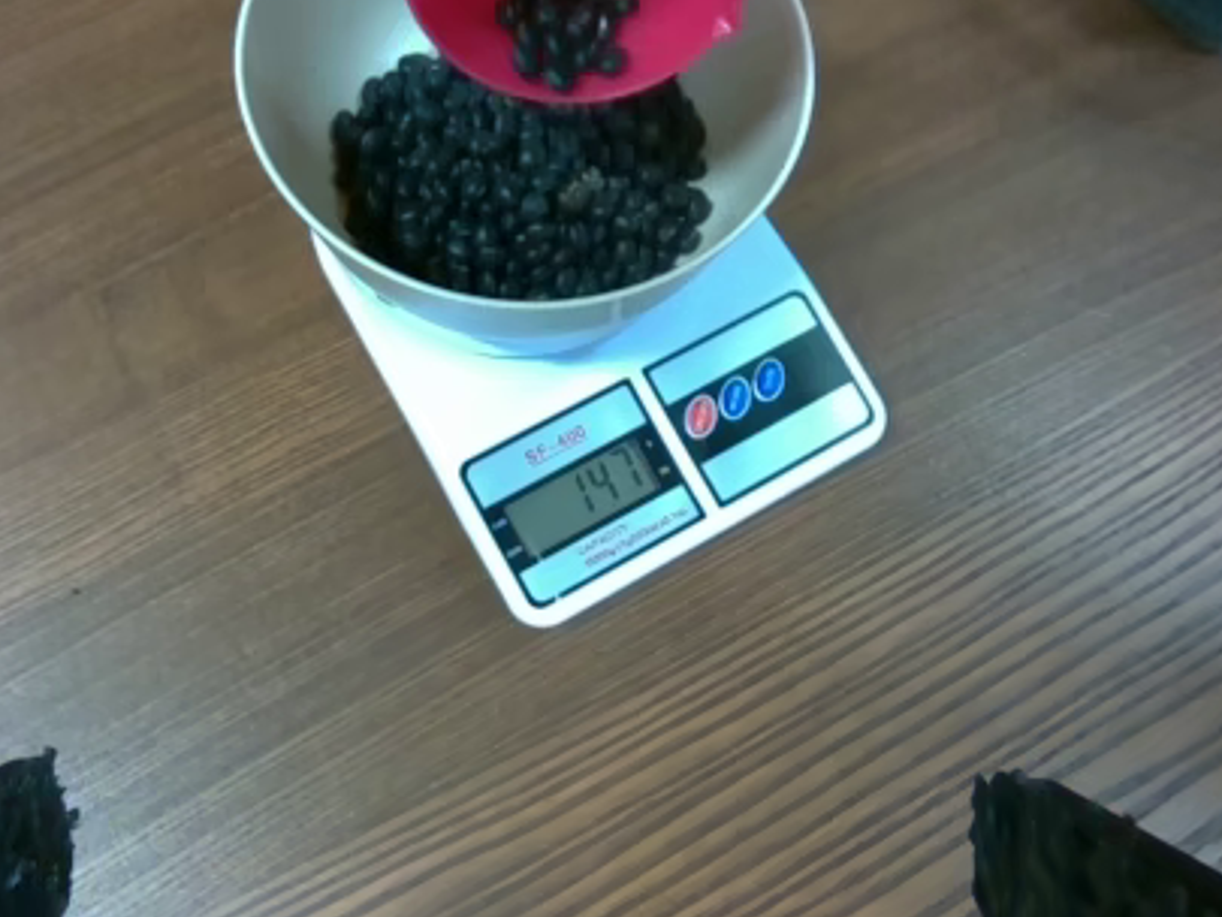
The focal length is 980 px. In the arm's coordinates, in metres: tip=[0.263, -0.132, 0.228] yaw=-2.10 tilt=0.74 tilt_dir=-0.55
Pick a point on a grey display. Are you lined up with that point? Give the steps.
Grey display: at (607, 484)
Going straight down, the gripper lands at: (527, 780)
Offset right in the picture ≈ 0.025 m
Offset up in the picture ≈ 0.097 m
Picture right, in the arm's axes = (cos(yaw), sin(yaw)) = (cos(-2.10), sin(-2.10)) = (-0.505, -0.863)
Picture up, in the arm's axes = (-sin(yaw), cos(yaw)) = (0.863, -0.505)
Move = offset right × picture right + offset up × picture up = 0.025 × (-0.505, -0.863) + 0.097 × (0.863, -0.505) = (0.071, -0.071) m
Target = tip + move = (0.263, -0.132) + (0.071, -0.071) = (0.334, -0.203) m
Distance to move = √(0.071² + (-0.071)²) = 0.100 m
Lined up (within 0.02 m)? 0.100 ≥ 0.02, so no
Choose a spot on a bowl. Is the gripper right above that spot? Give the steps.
Bowl: at (324, 31)
Going straight down, the gripper lands at: (527, 780)
Offset right in the picture ≈ -0.070 m
Offset up in the picture ≈ 0.230 m
Picture right, in the arm's axes = (cos(yaw), sin(yaw)) = (cos(-2.10), sin(-2.10)) = (-0.505, -0.863)
Picture up, in the arm's axes = (-sin(yaw), cos(yaw)) = (0.863, -0.505)
Move = offset right × picture right + offset up × picture up = -0.070 × (-0.505, -0.863) + 0.230 × (0.863, -0.505) = (0.234, -0.056) m
Target = tip + move = (0.263, -0.132) + (0.234, -0.056) = (0.497, -0.188) m
Distance to move = √(0.234² + (-0.056)²) = 0.241 m
Lined up (within 0.02 m)? 0.241 ≥ 0.02, so no
